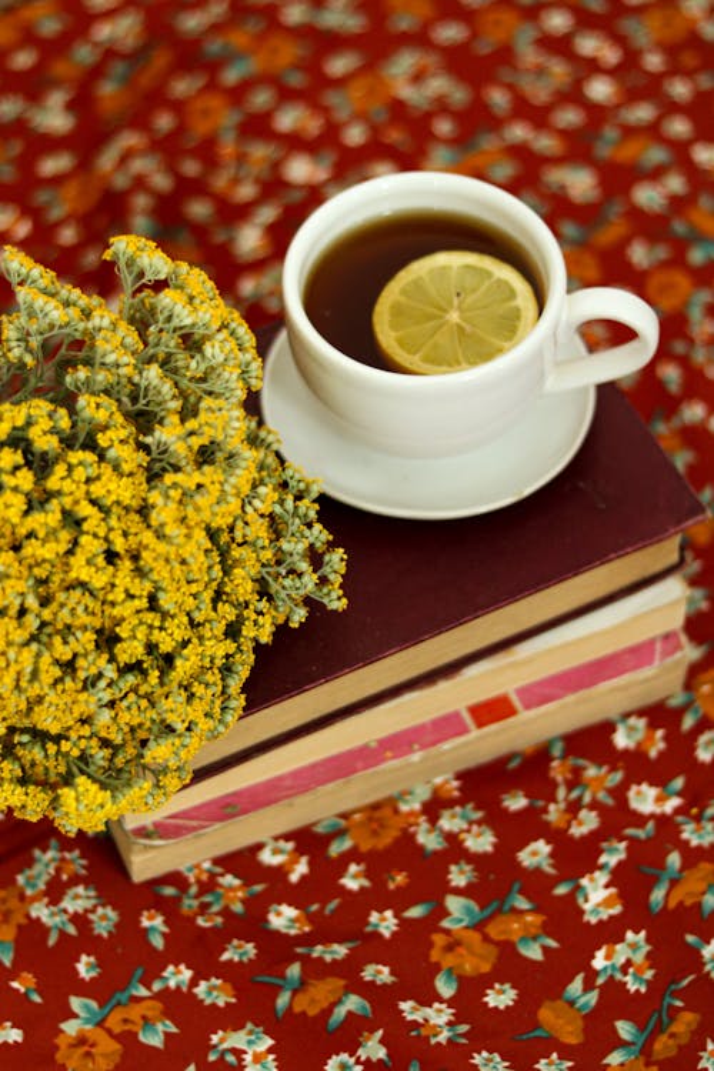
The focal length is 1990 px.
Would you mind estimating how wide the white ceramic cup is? The width across the white ceramic cup works out to 9 centimeters.
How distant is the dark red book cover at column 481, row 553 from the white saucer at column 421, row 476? The direct distance between the white saucer at column 421, row 476 and the dark red book cover at column 481, row 553 works out to 3 centimeters.
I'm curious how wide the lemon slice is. The span of the lemon slice from edge to edge is 5 centimeters.
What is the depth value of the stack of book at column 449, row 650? The camera is separated from the stack of book at column 449, row 650 by 65 centimeters.
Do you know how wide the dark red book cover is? The width across the dark red book cover works out to 15 centimeters.
